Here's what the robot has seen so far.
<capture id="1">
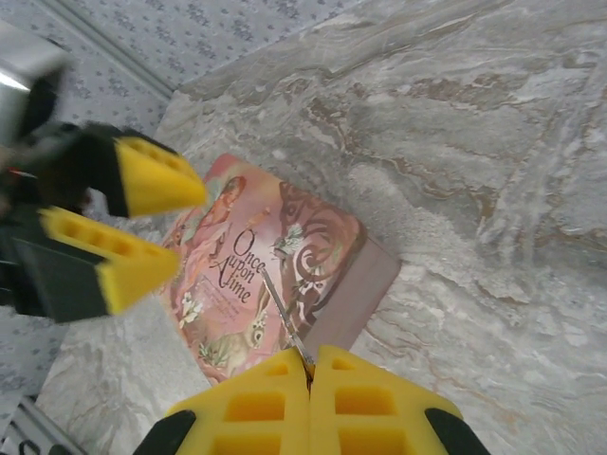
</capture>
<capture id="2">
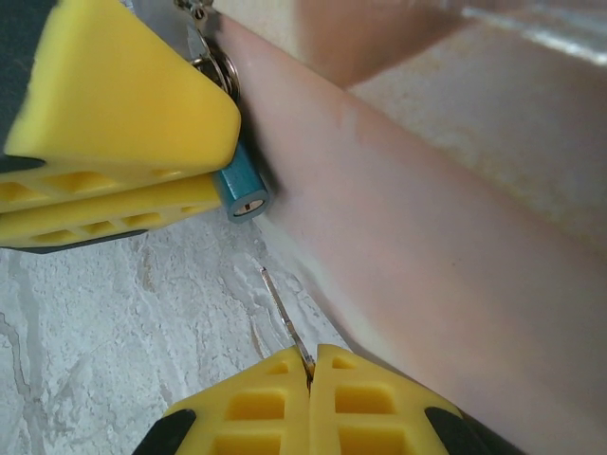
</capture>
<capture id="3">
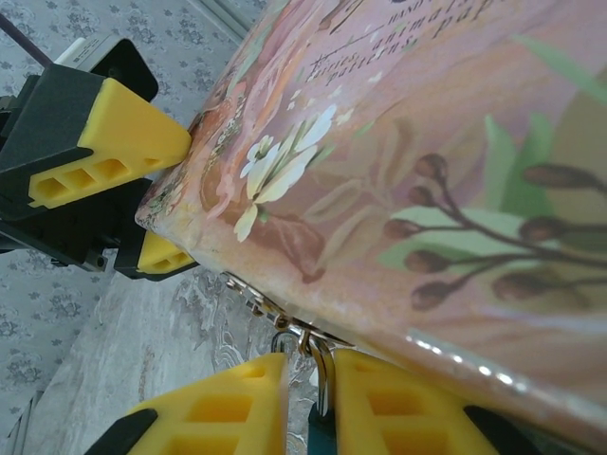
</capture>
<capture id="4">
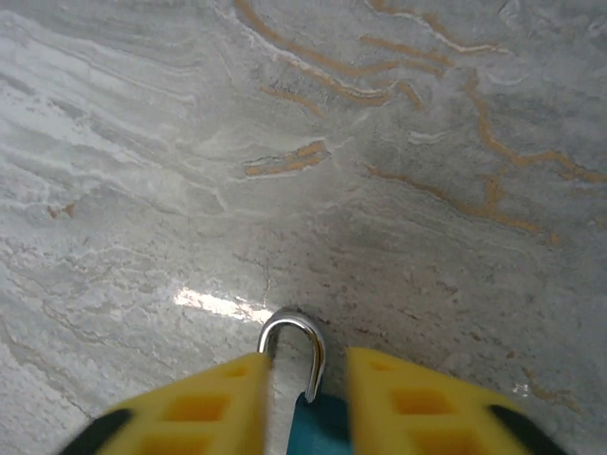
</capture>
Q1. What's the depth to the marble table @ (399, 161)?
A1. around 9.3 cm

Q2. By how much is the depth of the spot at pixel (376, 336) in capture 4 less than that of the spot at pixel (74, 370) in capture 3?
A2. 37.6 cm

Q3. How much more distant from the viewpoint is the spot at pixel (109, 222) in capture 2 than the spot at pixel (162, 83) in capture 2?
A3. around 3.5 cm

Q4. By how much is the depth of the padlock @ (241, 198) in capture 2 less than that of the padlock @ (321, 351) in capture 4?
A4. 2.1 cm

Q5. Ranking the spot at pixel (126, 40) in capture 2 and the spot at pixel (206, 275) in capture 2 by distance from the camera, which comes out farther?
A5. the spot at pixel (206, 275) in capture 2

